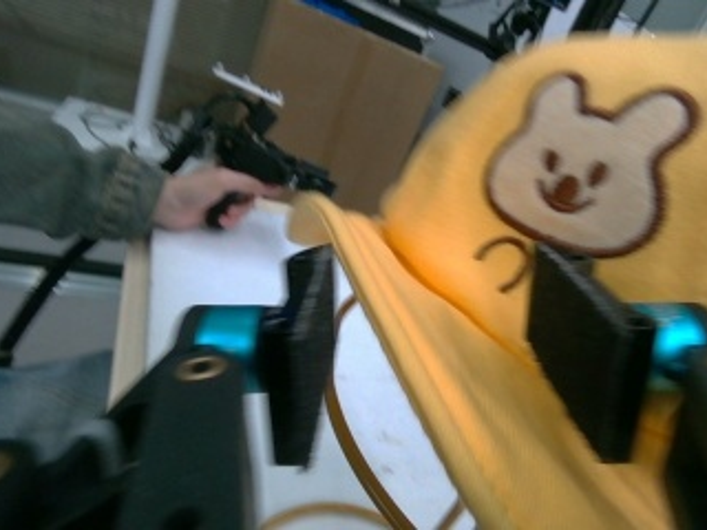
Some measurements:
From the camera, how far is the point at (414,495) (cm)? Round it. about 34 cm
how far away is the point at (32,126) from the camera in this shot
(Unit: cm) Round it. about 45 cm
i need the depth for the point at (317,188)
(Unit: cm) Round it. about 55 cm
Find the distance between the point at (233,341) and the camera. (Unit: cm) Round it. about 8 cm
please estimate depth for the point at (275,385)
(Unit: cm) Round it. about 8 cm
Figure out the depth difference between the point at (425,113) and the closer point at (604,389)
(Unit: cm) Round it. about 194 cm
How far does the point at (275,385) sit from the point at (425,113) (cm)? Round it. about 207 cm
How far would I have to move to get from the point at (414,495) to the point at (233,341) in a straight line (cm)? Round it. about 31 cm
